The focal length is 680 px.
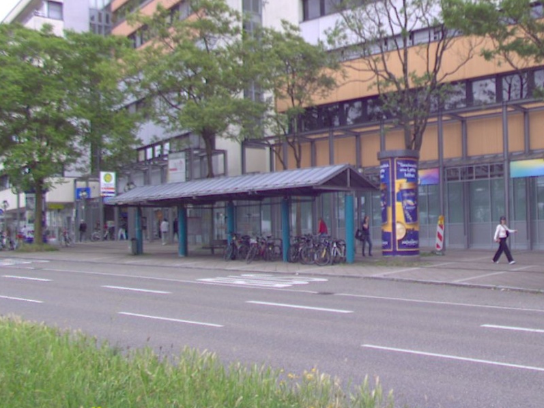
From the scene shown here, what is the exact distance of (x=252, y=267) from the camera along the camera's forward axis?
27208mm

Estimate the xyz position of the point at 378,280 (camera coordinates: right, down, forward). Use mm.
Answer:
(3286, 2290, 20792)

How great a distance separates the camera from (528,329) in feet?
33.8

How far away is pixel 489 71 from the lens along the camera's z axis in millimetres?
31695

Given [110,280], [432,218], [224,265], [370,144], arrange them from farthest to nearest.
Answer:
[370,144], [432,218], [224,265], [110,280]

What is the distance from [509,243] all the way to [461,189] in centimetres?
542

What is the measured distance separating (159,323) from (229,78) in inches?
948

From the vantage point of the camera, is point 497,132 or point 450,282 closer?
point 450,282

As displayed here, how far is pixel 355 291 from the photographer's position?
1835cm

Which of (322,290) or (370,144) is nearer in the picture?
(322,290)

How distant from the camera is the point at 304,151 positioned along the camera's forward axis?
132 ft

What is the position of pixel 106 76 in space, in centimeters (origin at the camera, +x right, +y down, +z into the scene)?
(-810, -626, 3668)

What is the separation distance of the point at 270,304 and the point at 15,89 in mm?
26688

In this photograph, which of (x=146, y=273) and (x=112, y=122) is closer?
(x=146, y=273)

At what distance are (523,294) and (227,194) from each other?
46.8ft

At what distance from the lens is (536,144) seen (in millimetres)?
29777

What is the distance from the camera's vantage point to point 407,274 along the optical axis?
21.5 meters

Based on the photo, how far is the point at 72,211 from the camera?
65470mm

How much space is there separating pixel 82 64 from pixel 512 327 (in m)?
34.8

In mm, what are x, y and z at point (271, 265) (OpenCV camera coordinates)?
(54, 2381, 27829)

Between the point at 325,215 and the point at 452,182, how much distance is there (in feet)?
28.1

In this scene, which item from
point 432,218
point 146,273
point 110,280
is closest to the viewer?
point 110,280

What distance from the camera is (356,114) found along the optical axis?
44.5m
